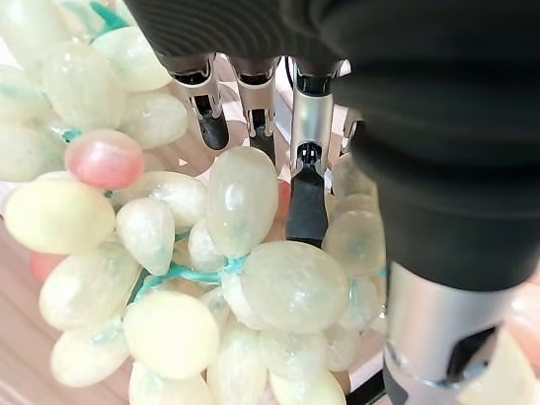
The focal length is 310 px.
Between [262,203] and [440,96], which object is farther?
[262,203]

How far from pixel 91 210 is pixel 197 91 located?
56 mm

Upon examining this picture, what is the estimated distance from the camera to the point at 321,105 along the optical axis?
0.125 m

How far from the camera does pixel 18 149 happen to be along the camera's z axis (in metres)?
0.124

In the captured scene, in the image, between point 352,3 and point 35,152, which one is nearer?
point 352,3

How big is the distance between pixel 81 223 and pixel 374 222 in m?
0.104

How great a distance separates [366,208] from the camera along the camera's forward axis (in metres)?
0.124

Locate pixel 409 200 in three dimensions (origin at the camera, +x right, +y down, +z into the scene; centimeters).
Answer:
(2.4, 0.0, 5.3)

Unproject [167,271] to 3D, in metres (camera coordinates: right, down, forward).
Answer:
(-0.038, 0.025, 0.114)

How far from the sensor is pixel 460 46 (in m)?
0.039

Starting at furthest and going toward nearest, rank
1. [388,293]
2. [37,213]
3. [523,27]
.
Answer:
[37,213] → [388,293] → [523,27]

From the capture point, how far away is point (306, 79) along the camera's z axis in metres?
0.118

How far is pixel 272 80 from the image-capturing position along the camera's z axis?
0.130 m

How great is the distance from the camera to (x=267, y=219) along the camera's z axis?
10.2 cm

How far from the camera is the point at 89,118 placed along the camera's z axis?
0.124m

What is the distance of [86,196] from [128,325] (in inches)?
1.87

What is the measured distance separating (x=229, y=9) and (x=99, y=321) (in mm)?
106

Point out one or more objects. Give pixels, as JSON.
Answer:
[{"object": "green grapes", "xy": [220, 293]}]
